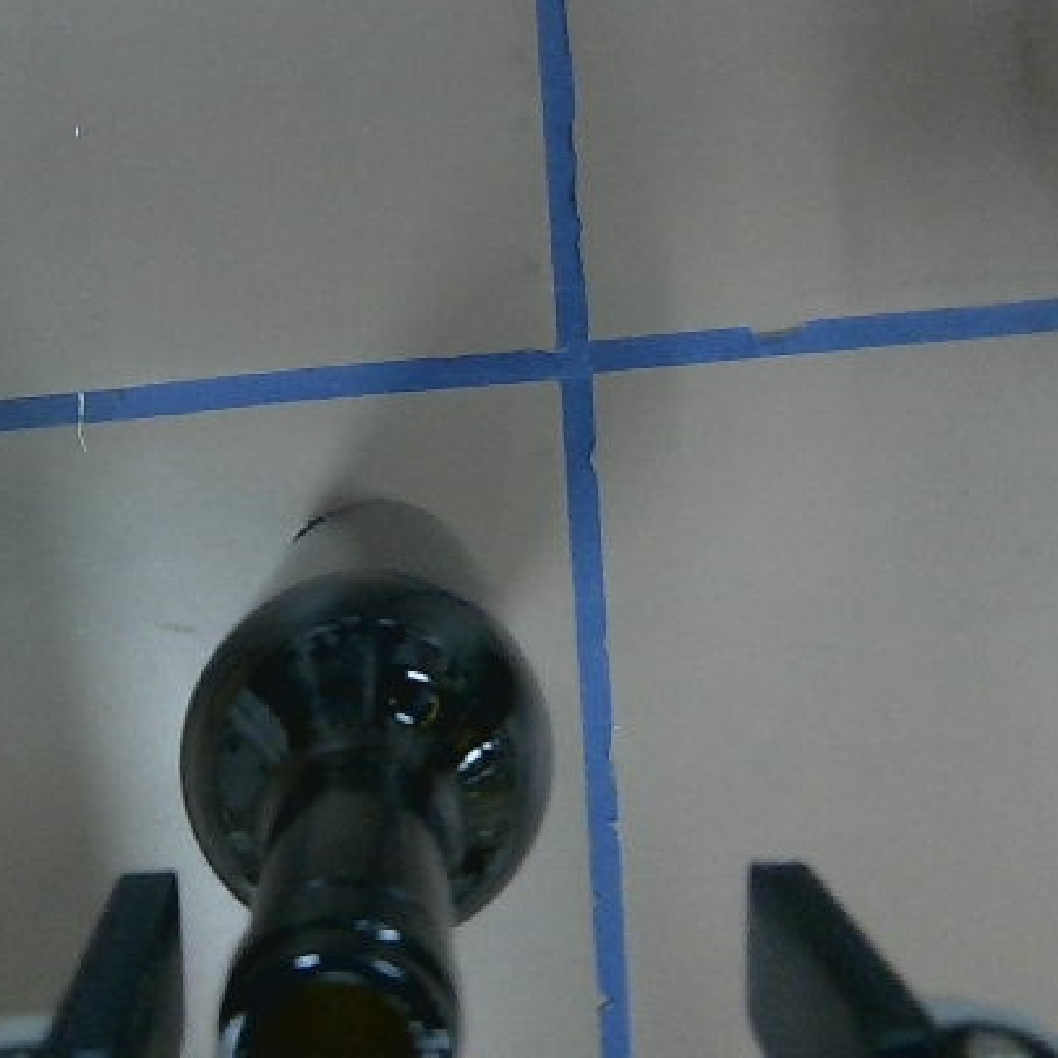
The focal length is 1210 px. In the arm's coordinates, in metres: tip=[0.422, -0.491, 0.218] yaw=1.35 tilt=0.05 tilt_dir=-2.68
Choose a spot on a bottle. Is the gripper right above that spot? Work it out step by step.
Bottle: at (367, 732)
Where the gripper would land: (460, 918)
Error right in the image ≈ -0.013 m
Error up in the image ≈ 0.012 m
Image right, in the arm's axes = (cos(yaw), sin(yaw)) = (cos(1.35), sin(1.35)) = (0.219, 0.976)
Image up, in the arm's axes = (-sin(yaw), cos(yaw)) = (-0.976, 0.219)
Move = error right * image right + error up * image up = -0.013 * (0.219, 0.976) + 0.012 * (-0.976, 0.219) = (-0.015, -0.010) m
New position = tip + move = (0.422, -0.491) + (-0.015, -0.010) = (0.407, -0.501) m
Distance to move = sqrt((-0.015)^2 + (-0.010)^2) = 0.018 m
Lined up (within 0.02 m)? 0.018 < 0.02, so yes
